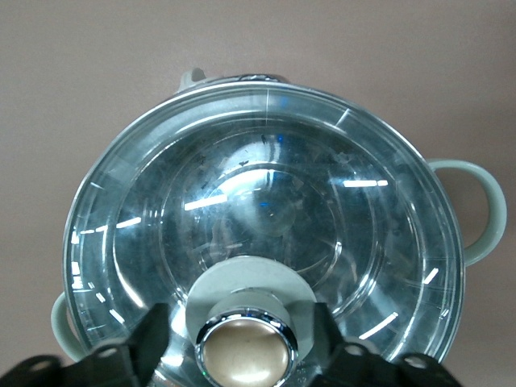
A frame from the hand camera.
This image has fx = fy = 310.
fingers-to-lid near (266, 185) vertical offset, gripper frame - Up: 66 mm
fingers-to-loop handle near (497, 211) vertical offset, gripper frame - Up: 47 mm
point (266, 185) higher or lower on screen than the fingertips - Higher
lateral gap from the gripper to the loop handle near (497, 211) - Right: 178 mm
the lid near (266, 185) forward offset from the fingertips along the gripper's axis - 44 mm
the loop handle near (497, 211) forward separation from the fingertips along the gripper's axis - 60 mm
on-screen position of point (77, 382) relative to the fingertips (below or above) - Below
